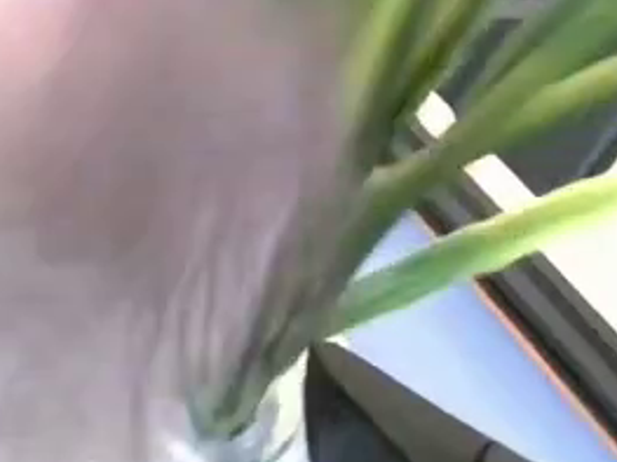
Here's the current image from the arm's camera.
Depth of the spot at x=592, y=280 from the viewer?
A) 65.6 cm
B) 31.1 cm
B)
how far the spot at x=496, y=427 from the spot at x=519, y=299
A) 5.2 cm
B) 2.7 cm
A)
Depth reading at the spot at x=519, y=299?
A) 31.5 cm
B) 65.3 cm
A)
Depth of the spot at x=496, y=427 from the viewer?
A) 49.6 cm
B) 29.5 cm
B)
